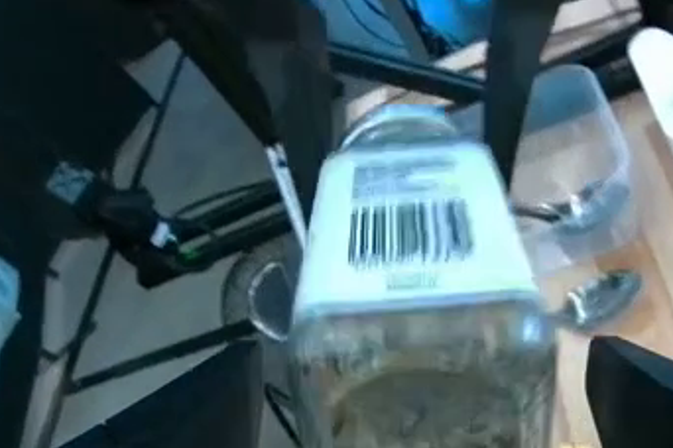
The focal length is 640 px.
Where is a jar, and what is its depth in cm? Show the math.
Position in the image: (424, 340)
Endpoints: (293, 318), (541, 303)
Span in pixels = √((541 - 293)² + (318 - 303)²) = 248 px
Actual span ≈ 4.0 cm
Distance = focal length · actual span / span in pixels = 640 · 4.0 / 248 = 10.3 cm
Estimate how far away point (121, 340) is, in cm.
228.3
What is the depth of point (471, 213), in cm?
12.5
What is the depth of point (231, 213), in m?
0.761
